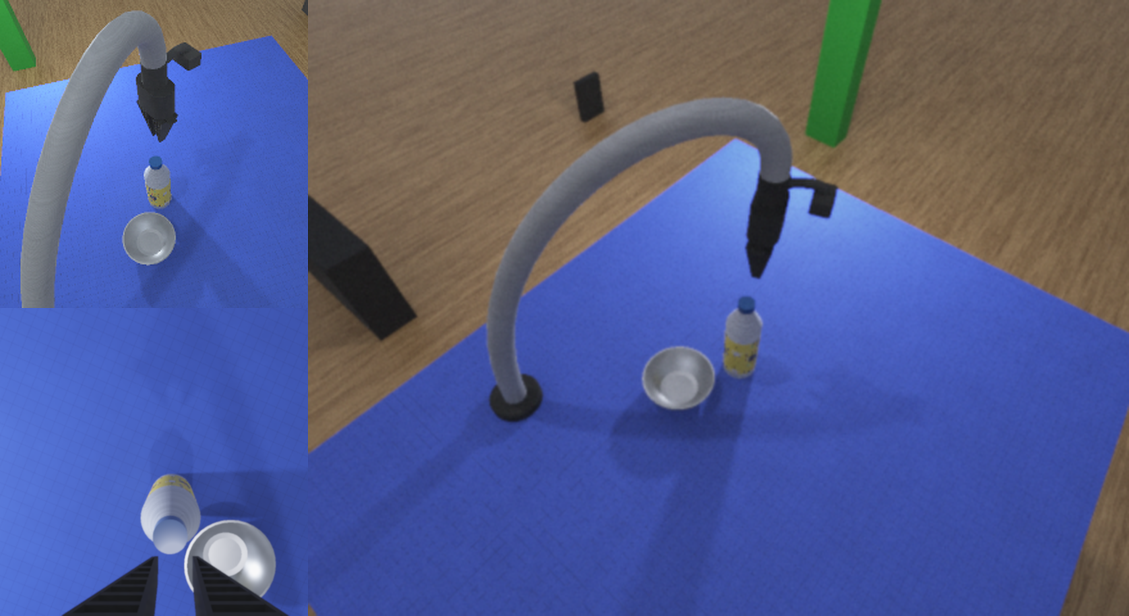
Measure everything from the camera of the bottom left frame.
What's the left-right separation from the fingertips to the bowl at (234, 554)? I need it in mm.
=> right 93 millimetres
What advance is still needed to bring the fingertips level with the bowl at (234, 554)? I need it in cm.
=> 27.5 centimetres
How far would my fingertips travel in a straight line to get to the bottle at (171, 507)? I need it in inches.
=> 4.5 inches
